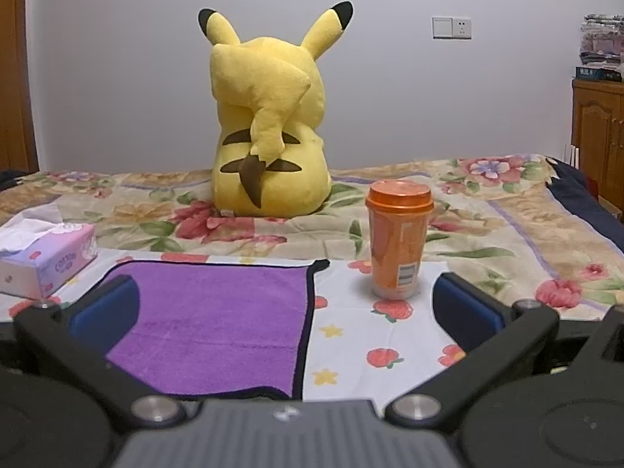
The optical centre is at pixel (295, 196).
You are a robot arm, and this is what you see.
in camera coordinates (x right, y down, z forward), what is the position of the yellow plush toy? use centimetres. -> [-4.0, -16.8, 81.3]
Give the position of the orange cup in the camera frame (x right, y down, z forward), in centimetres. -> [12.6, 3.5, 49.4]
